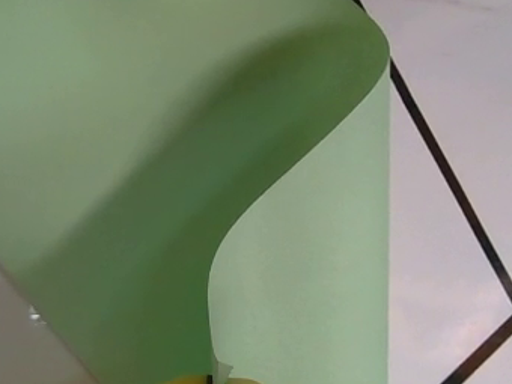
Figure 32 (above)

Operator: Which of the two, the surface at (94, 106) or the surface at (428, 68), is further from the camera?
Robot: The surface at (428, 68)
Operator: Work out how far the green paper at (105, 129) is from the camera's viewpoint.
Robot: 11.7cm
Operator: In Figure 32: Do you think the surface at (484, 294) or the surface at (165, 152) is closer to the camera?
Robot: The surface at (165, 152)
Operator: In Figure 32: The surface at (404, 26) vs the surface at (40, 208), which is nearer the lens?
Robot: The surface at (40, 208)
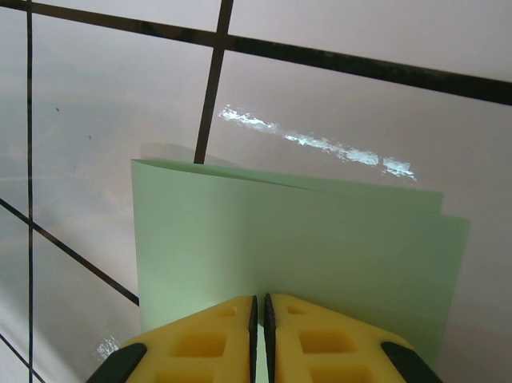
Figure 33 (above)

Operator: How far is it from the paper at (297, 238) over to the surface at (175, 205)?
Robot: 4.3cm
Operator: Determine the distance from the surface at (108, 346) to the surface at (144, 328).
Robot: 3.3cm
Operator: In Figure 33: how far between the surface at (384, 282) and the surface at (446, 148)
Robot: 3.4cm
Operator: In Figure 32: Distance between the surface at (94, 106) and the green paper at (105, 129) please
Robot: 0.5cm
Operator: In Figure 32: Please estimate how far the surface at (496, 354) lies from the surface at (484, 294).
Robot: 1.5cm
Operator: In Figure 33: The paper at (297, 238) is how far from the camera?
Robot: 8.6cm
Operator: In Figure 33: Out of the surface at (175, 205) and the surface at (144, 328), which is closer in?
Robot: The surface at (175, 205)
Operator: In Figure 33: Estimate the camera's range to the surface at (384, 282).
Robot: 7.6cm
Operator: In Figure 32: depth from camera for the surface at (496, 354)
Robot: 15.6cm
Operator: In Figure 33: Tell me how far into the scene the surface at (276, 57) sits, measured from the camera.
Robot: 8.0cm
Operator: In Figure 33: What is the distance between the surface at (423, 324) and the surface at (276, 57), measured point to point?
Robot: 7.4cm
